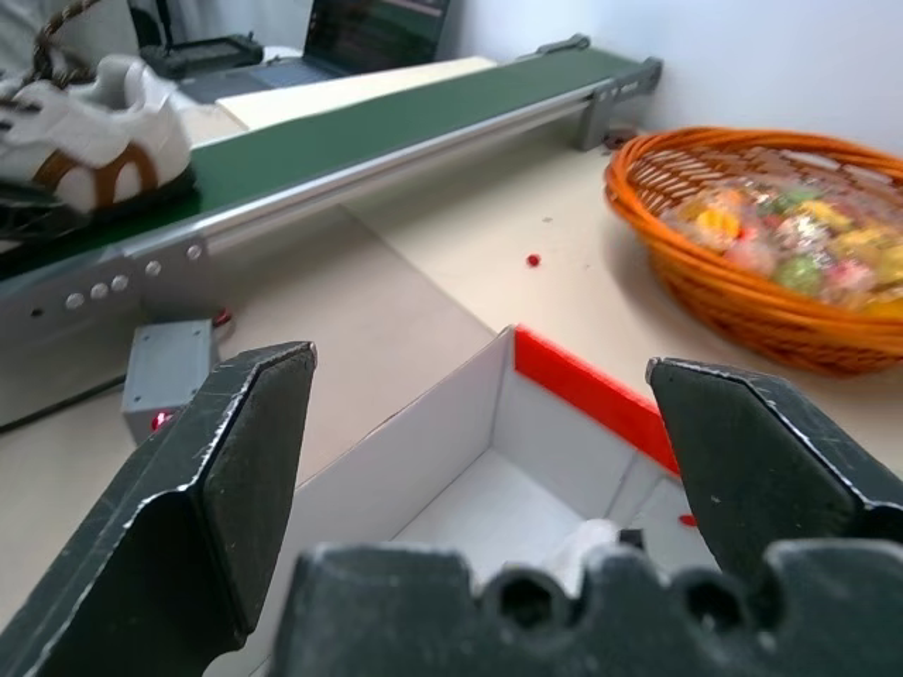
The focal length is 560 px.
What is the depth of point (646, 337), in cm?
37.3
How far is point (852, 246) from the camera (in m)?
0.37
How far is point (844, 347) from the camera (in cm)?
31.9
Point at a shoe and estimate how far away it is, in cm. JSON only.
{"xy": [105, 144], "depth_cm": 26.9}
